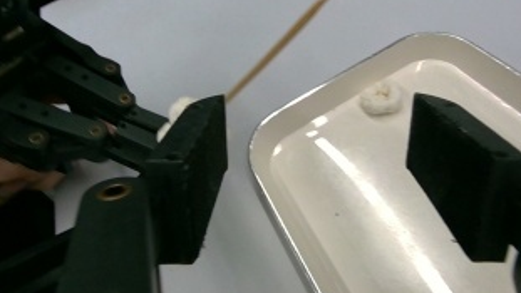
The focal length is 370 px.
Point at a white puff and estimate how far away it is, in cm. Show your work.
Pixel: (381, 97)
Endpoints: (361, 97), (401, 97)
Apparent size = 401 - 361 = 40 px
True size ≈ 2.3 cm
Depth = focal length · true size / apparent size = 370 · 2.3 / 40 = 21.3 cm
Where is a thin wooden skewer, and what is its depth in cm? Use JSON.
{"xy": [307, 17], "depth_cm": 30.3}
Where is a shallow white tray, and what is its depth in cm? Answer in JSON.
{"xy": [362, 228], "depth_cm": 17.9}
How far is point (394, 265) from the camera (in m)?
0.164
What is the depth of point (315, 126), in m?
0.226
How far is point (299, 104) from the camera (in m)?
0.222
